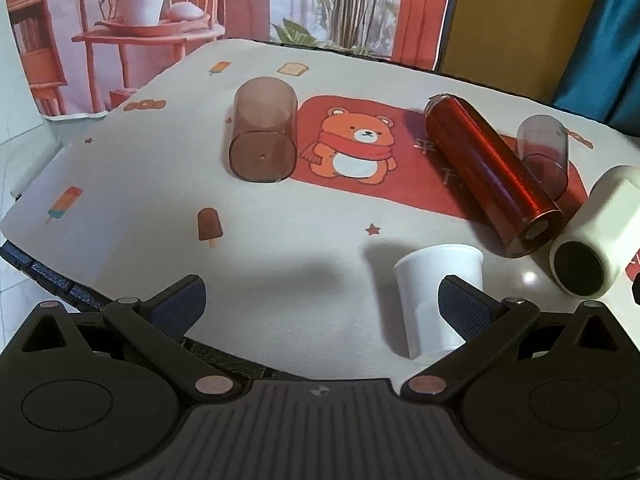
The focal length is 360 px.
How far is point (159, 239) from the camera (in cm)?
28.4
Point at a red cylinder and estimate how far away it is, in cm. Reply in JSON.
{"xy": [524, 217], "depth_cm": 26.5}
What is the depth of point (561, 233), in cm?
25.9
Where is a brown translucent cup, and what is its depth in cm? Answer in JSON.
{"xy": [263, 145], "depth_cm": 31.3}
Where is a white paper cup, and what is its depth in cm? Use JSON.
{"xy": [419, 274], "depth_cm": 21.7}
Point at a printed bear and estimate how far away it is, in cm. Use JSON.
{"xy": [352, 147], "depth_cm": 39.3}
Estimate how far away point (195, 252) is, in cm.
27.8
